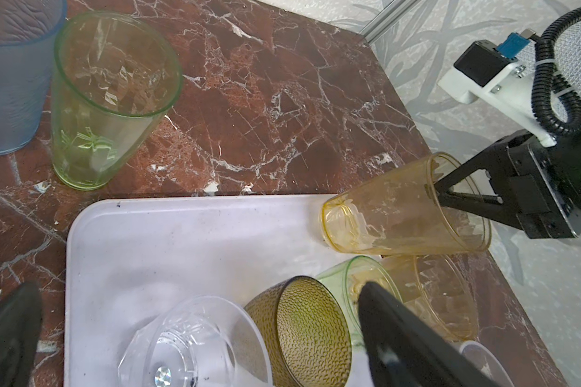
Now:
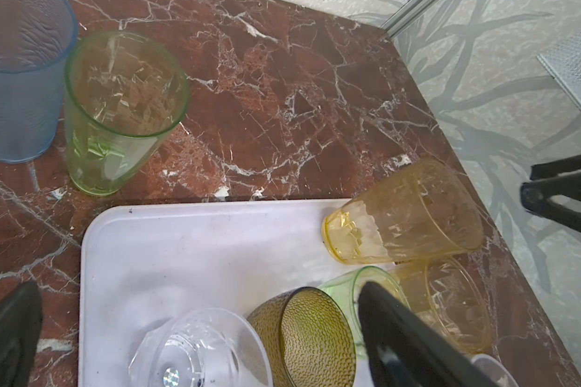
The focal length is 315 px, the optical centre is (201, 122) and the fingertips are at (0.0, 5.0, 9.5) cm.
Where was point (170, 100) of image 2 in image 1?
[160, 89]
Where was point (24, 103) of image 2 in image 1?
[9, 84]
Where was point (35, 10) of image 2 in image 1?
out of view
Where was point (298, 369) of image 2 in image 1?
[293, 362]
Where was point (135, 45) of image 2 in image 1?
[126, 28]
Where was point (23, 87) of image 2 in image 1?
[9, 64]
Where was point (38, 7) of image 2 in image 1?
out of view
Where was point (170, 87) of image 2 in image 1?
[158, 79]
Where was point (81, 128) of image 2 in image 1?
[71, 109]
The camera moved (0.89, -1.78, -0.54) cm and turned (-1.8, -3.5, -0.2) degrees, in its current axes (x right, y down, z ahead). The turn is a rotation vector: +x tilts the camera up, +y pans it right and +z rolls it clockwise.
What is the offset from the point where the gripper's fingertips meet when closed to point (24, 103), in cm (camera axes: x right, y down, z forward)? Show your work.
Same point in image 1: (9, 84)
Lens distortion: small
With the camera's turn undone = (9, 84) rotated by (1.8, 3.5, 0.2) degrees = (34, 75)
Shift in y = 75 - 103 = -28 px
Pixels from centre = 75 - 122 = -47 px
Depth = (focal length * move down - pixels from centre * move ahead) / shift = (315 * (-1.78) - (-47) * (-0.54)) / (-28) = (-560.7 - 25.38) / (-28) = -586.08 / (-28) = 20.9 cm
Right of the camera = (x - centre x) * depth / focal length = (24 - 201) * 20.9 / 315 = -11.7 cm
Down from the camera = (y - centre y) * depth / focal length = (103 - 122) * 20.9 / 315 = -1.3 cm
Offset = (right, down, depth) - fingertips = (-11.7, -1.3, 20.9) - (0.0, 5.0, 9.5) = (-11.7, -6.3, 11.4) cm
Between the fingers? no
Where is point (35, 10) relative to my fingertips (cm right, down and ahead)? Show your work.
Same point in image 1: out of view, so can't triangulate
Estimated depth ~ 23.5 cm
Right of the camera ~ -12.5 cm
Down from the camera ~ -7.9 cm
Offset = (right, down, depth) - fingertips = (-12.5, -7.9, 23.5) - (0.0, 5.0, 9.5) = (-12.5, -12.9, 14.0) cm
Between the fingers? no
